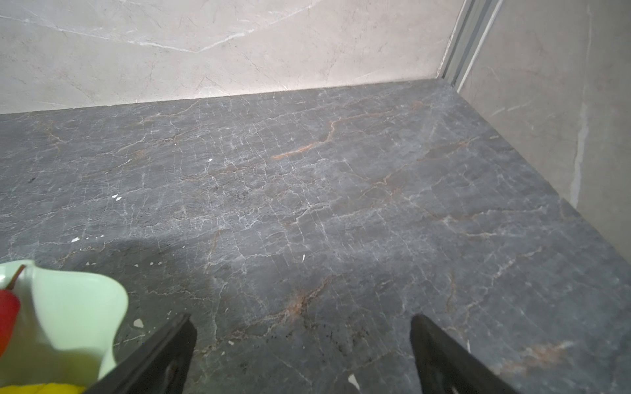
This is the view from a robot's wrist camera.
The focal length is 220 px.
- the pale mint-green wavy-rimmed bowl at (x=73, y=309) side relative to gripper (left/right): left
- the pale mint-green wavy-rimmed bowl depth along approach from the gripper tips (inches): 1.1
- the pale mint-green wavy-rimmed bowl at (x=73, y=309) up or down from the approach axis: down
